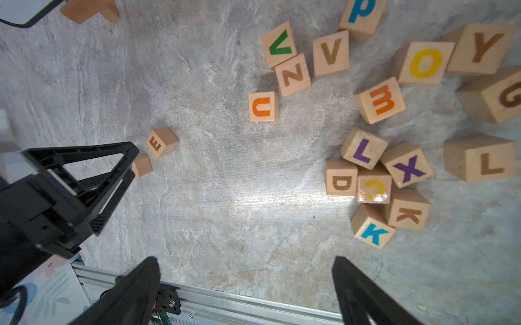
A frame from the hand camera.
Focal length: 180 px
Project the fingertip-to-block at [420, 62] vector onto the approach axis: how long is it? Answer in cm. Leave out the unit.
10.6
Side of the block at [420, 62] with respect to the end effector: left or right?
right
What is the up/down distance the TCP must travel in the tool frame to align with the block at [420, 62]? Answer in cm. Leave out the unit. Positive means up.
+9.0
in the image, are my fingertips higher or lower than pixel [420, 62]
lower
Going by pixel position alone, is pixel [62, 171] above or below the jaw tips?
above
